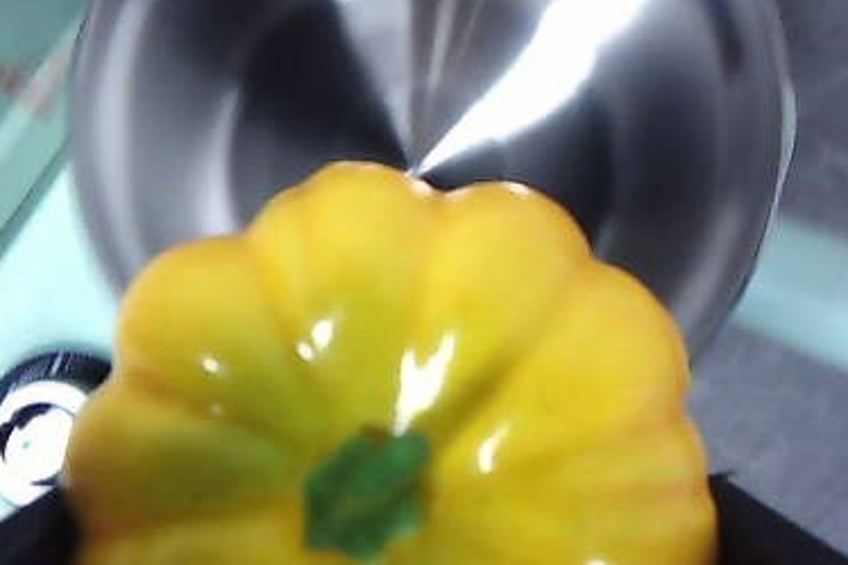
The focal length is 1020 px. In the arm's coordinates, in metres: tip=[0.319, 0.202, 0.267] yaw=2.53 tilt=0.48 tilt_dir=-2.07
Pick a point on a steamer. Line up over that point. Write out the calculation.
Steamer: pixel (434, 26)
Where the gripper would land: (391, 516)
Error right in the picture ≈ 0.005 m
Error up in the picture ≈ 0.107 m
Picture right, in the arm's axes = (cos(yaw), sin(yaw)) = (cos(2.53), sin(2.53)) = (-0.819, 0.574)
Picture up, in the arm's axes = (-sin(yaw), cos(yaw)) = (-0.574, -0.819)
Move = error right · picture right + error up · picture up = 0.005 · (-0.819, 0.574) + 0.107 · (-0.574, -0.819) = (-0.066, -0.085) m
Goal = tip + move = (0.319, 0.202) + (-0.066, -0.085) = (0.253, 0.117) m
Distance to move = √((-0.066)² + (-0.085)²) = 0.108 m
Lined up before moving (within 0.02 m)? 0.108 ≥ 0.02, so no
